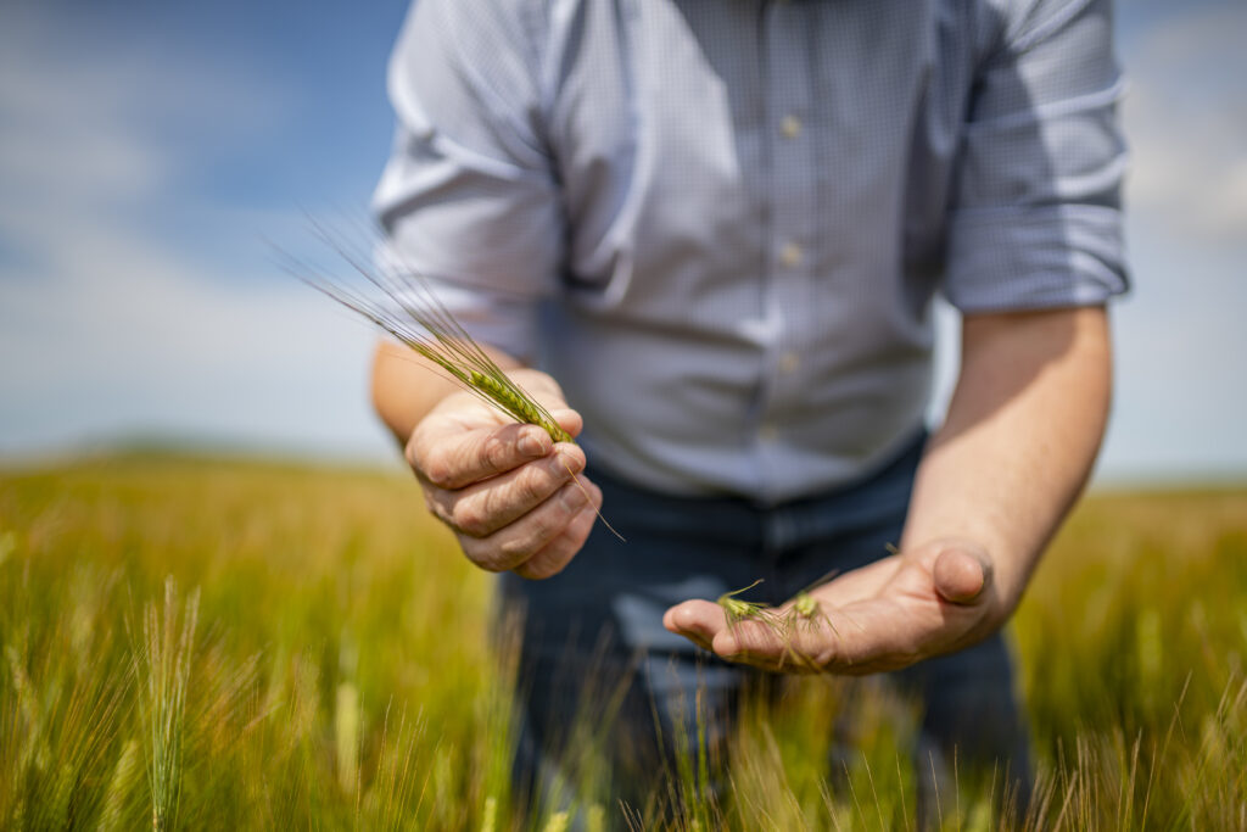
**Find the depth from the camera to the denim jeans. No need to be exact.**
70 centimetres.

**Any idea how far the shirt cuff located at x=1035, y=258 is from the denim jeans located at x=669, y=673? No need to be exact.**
40 centimetres.

